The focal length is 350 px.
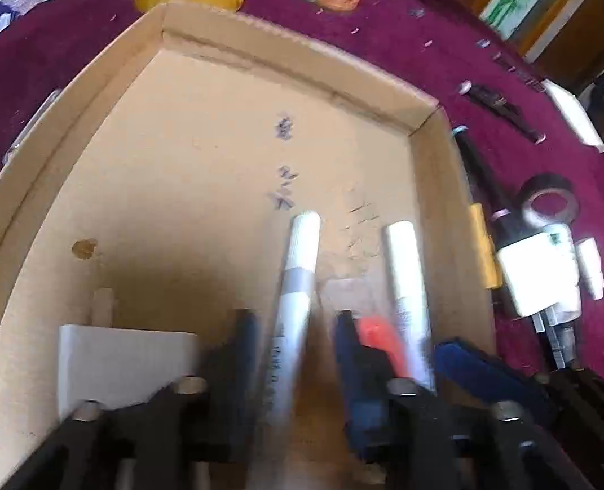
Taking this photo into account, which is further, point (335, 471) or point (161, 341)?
point (335, 471)

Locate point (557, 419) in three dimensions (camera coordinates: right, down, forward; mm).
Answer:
(98, 68, 93)

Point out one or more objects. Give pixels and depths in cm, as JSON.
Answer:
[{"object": "cardboard tray", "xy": [17, 200], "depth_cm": 10.2}]

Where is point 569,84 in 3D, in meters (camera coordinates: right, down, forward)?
(3.518, -2.029, 3.121)

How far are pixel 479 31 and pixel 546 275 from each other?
1.989ft

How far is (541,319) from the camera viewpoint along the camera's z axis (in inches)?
8.20

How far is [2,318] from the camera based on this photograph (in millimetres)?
100

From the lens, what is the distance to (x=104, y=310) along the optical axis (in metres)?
0.120

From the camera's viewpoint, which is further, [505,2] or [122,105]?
[505,2]

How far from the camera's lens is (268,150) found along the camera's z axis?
187mm

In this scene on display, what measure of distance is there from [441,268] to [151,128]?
6.91 inches

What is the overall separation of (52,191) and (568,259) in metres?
0.346

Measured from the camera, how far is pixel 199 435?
0.071m

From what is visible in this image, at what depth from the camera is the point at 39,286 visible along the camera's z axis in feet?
0.371

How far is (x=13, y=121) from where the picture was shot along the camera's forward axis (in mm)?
145

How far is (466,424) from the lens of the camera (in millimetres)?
73

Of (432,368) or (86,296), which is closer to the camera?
(86,296)

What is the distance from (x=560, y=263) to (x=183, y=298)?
0.880 ft
